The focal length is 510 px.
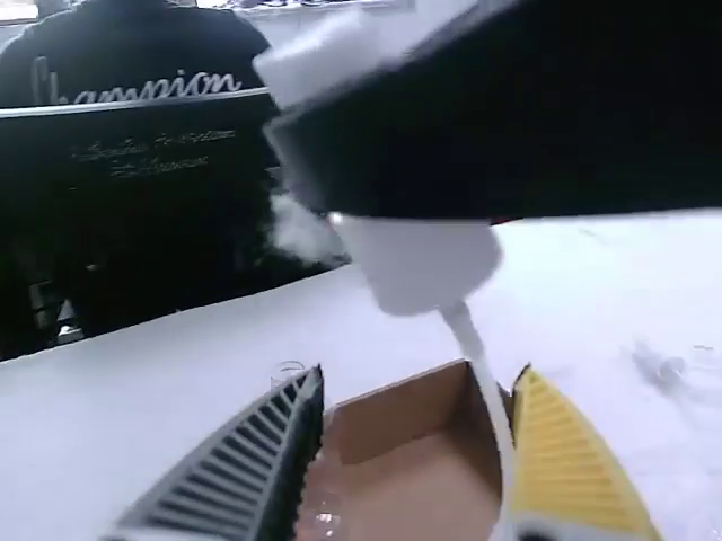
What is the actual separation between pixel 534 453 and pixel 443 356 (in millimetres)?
359

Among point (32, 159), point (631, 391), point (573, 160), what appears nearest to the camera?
point (573, 160)

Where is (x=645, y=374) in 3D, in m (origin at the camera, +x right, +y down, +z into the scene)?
(0.221, 0.080, 0.398)

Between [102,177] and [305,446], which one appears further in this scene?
[102,177]

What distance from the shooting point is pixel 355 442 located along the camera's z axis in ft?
1.12

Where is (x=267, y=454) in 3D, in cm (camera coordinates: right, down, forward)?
(-1.7, 3.3, 9.3)

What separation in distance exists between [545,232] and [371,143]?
62.7 centimetres

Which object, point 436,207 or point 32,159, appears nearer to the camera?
point 436,207

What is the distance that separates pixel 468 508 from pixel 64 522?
0.874 feet

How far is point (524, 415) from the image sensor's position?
10.9 cm

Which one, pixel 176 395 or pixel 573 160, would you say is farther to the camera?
pixel 176 395

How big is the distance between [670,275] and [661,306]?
2.76 inches

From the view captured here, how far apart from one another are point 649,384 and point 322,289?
0.34 metres

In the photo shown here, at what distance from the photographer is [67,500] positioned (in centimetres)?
35.7

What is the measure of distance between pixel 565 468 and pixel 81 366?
0.51m

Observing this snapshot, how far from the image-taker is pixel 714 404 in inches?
14.57

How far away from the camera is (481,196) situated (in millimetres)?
69

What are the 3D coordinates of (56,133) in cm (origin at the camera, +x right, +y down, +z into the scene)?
(-32.3, -14.7, 54.0)

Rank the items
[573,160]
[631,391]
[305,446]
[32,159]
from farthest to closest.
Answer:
[32,159], [631,391], [305,446], [573,160]

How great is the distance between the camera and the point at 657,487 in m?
0.31

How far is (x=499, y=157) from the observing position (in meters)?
0.06

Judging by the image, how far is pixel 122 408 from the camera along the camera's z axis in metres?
0.44

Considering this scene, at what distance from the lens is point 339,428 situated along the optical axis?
33.8cm
